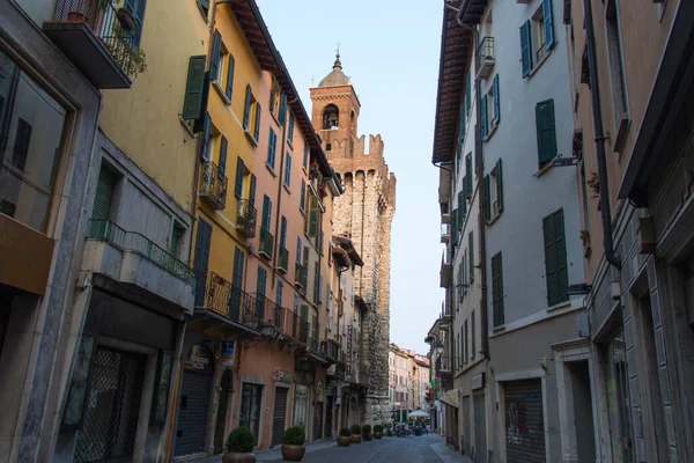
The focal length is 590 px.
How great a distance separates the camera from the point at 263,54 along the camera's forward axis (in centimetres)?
2144

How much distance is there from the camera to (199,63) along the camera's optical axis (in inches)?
595

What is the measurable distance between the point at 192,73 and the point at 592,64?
10.00 meters

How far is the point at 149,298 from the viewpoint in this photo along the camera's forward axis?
40.4 feet

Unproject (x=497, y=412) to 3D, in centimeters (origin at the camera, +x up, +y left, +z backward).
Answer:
(-502, -418, -1639)

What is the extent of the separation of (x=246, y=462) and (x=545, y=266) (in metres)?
8.57

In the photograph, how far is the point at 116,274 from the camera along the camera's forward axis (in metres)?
10.7

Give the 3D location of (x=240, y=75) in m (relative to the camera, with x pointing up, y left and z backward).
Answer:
(5.19, 3.57, -19.72)

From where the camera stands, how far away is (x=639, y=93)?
19.0 feet

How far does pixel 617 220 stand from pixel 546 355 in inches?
232

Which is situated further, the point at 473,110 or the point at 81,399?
the point at 473,110

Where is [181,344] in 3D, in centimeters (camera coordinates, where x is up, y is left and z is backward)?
(-278, 410, -1459)

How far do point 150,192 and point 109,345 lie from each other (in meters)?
3.42

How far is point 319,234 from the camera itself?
3294cm

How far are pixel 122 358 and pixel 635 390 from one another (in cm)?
988

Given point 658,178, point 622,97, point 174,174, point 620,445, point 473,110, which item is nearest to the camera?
point 658,178

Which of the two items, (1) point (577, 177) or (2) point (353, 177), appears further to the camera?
(2) point (353, 177)

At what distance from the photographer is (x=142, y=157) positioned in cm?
1270

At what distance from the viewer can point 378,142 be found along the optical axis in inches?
2392

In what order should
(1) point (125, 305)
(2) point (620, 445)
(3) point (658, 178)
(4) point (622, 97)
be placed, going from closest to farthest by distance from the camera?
(3) point (658, 178), (4) point (622, 97), (2) point (620, 445), (1) point (125, 305)

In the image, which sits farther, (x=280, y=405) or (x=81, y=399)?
(x=280, y=405)

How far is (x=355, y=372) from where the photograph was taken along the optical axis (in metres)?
45.8

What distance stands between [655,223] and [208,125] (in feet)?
43.8
